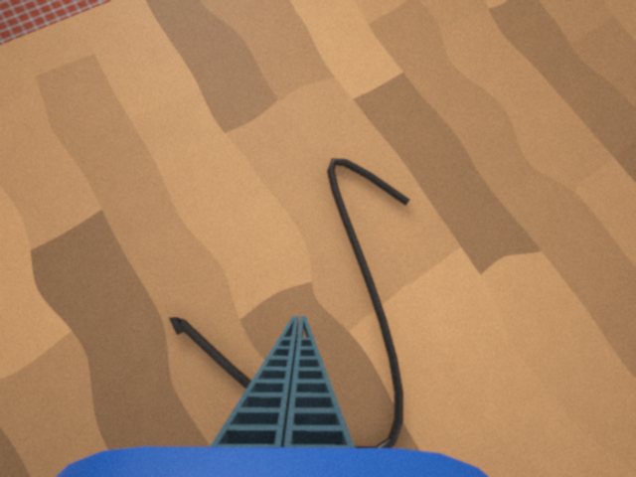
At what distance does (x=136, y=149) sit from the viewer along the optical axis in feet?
0.707

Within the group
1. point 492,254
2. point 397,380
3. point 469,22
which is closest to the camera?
point 397,380

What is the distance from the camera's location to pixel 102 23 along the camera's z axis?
0.773 feet

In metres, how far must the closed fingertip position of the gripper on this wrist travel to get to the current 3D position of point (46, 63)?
0.244

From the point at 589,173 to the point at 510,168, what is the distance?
0.058m

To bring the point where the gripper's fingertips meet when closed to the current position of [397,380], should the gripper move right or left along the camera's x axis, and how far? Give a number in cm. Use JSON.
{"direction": "right", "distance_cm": 5.3}

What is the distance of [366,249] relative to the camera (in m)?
0.210

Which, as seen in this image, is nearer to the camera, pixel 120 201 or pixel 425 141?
pixel 120 201

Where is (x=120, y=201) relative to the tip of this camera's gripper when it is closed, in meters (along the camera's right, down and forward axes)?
(-0.113, -0.060, 0.054)

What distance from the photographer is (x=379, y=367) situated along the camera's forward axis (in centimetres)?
19.4

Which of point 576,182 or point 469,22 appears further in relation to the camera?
point 469,22

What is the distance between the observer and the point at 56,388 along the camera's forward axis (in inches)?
7.10

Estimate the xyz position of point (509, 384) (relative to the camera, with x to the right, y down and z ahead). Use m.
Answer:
(0.112, 0.085, 0.197)

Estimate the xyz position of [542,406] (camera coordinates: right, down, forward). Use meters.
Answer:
(0.130, 0.098, 0.195)

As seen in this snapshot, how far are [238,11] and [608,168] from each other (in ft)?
0.943

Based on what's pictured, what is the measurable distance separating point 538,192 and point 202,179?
0.224m

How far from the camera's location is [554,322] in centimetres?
20.8

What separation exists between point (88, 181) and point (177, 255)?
0.074 m

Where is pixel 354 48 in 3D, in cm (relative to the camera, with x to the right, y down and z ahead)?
(2.6, -13.9, 24.5)

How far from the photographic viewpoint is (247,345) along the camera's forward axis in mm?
192

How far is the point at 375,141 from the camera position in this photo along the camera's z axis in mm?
229

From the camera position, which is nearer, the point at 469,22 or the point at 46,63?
the point at 46,63

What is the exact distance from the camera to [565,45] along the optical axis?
26.0cm

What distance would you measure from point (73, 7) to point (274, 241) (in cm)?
170.0

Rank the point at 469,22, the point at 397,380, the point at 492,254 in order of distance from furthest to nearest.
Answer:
the point at 469,22 > the point at 492,254 > the point at 397,380

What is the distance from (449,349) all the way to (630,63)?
266mm
